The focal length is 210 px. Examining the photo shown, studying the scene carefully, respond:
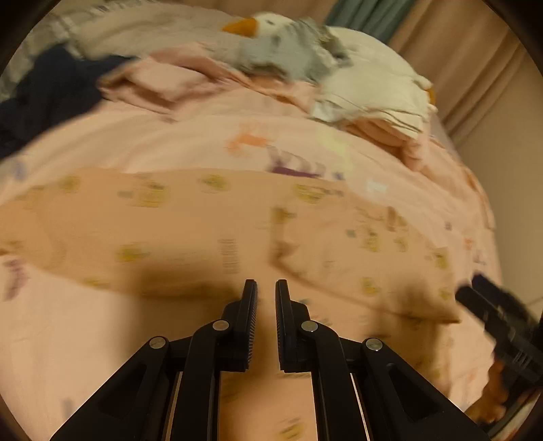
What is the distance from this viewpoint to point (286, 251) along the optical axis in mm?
205

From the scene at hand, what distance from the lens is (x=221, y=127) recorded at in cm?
25.7

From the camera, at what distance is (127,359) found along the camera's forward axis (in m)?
0.115

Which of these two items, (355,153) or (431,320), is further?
(355,153)

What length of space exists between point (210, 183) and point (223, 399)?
8.23 inches

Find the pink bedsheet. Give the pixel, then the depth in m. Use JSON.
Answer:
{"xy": [170, 142], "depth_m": 0.219}

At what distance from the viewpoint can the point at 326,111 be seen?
348 mm

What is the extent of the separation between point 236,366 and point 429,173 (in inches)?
23.84

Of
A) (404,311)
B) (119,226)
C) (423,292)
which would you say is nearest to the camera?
(119,226)

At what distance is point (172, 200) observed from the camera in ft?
0.635

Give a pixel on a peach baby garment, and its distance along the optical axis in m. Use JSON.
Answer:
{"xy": [204, 217], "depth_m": 0.197}

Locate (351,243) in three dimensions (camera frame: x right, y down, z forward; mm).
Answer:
(97, 13, 235)

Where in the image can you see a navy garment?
(44, 92)

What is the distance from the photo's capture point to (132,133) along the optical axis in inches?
8.34

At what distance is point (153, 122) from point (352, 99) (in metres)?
0.349

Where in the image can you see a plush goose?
[266, 26]

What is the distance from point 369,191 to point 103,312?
37.5 centimetres

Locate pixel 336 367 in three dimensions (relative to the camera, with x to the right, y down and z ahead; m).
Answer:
(0.021, 0.042, 0.054)

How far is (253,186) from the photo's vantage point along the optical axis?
233 millimetres

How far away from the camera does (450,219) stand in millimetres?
388

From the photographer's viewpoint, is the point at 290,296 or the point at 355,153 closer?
the point at 290,296
